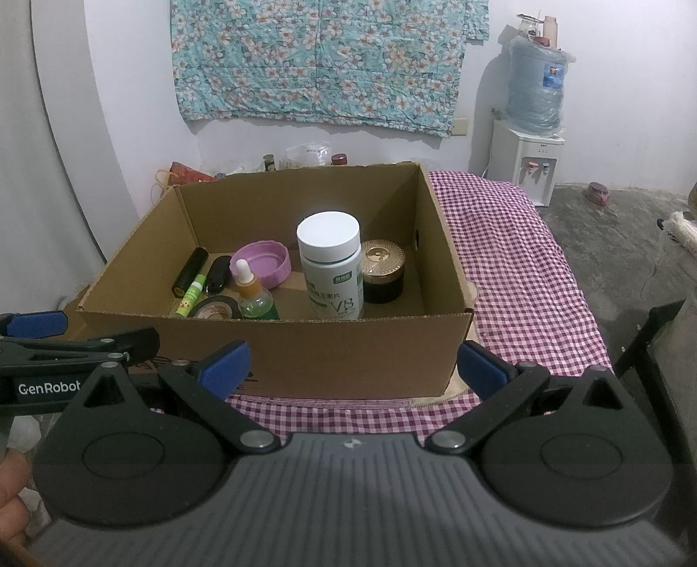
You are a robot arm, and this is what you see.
> Please verify whether the lens is less than 260 centimeters from the surface at (196,115).
Yes
> How far is the surface at (97,188) away from the surface at (277,49)? A rough figure will do.
Approximately 98 centimeters.
> is the camera less than 50 centimeters away from the surface at (97,188)
No
> Tell me the distance between the camera and the surface at (618,268). A rough figure will do.
The camera is 107 centimeters from the surface at (618,268).
> what is distance of the surface at (265,419) to the camera
A rough figure will do.
I'd say 27 centimeters.
